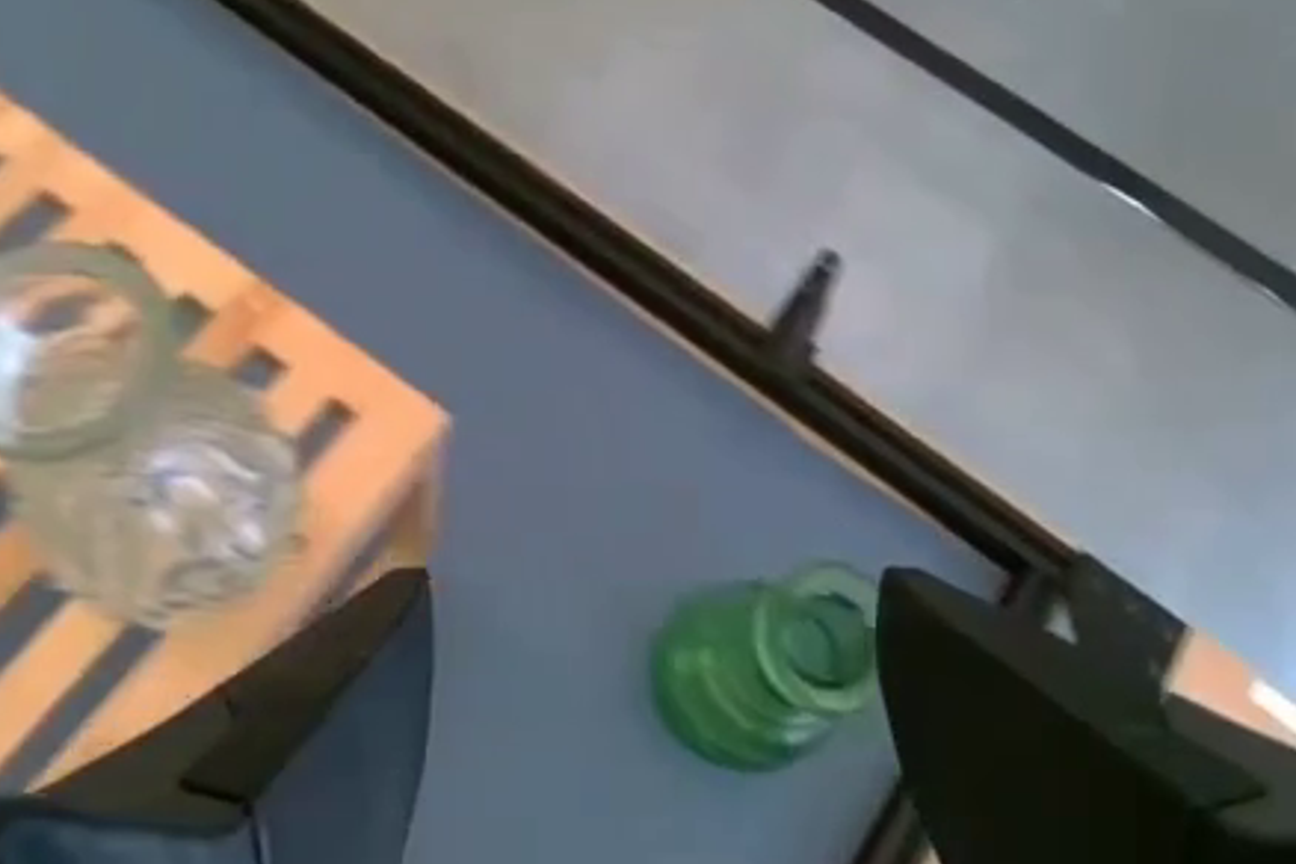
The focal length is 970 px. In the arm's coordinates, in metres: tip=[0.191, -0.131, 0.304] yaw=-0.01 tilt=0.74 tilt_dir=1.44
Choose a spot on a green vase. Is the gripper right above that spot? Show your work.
Green vase: at (773, 667)
Going straight down, the gripper lands at: (508, 764)
Gap right in the image ≈ 0.076 m
Gap up in the image ≈ 0.023 m
Image right, in the arm's axes = (cos(yaw), sin(yaw)) = (cos(-0.01), sin(-0.01)) = (1.000, -0.010)
Image up, in the arm's axes = (-sin(yaw), cos(yaw)) = (0.010, 1.000)
Move = gap right · image right + gap up · image up = 0.076 · (1.000, -0.010) + 0.023 · (0.010, 1.000) = (0.076, 0.022) m
Goal = tip + move = (0.191, -0.131) + (0.076, 0.022) = (0.267, -0.109) m
Length of the move = √(0.076² + 0.022²) = 0.079 m
Lined up (within 0.02 m)? 0.079 ≥ 0.02, so no
